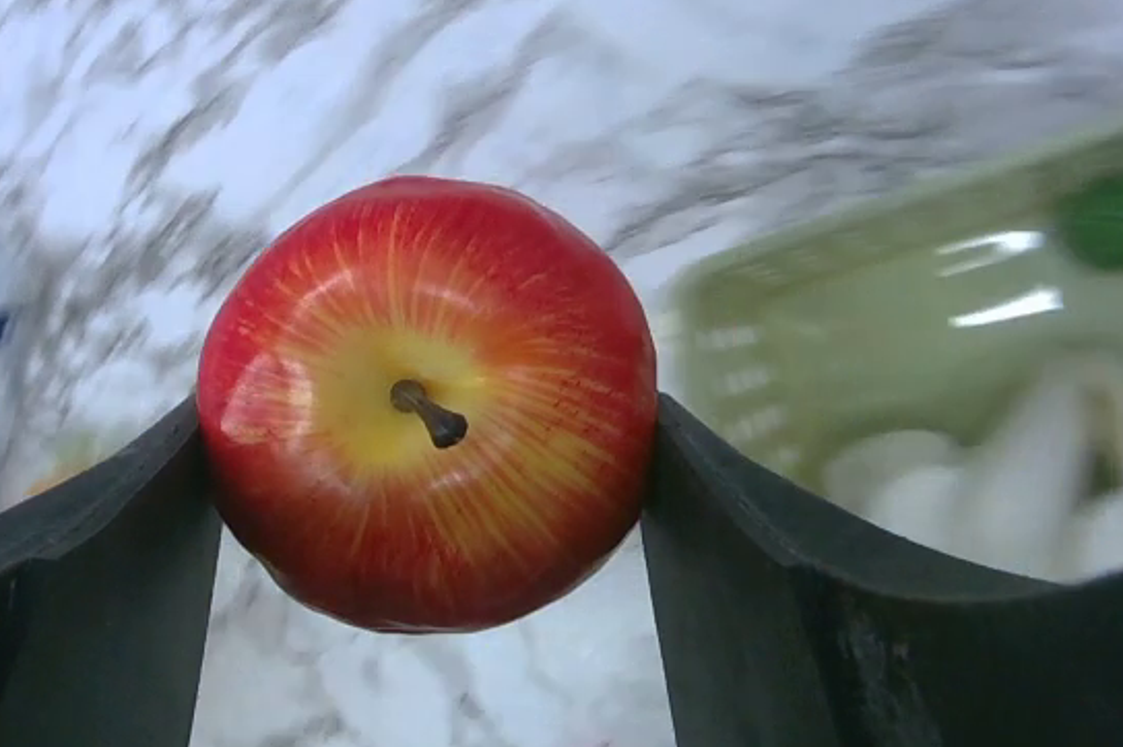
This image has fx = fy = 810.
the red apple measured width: 6.8 centimeters.
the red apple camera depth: 11.3 centimeters.
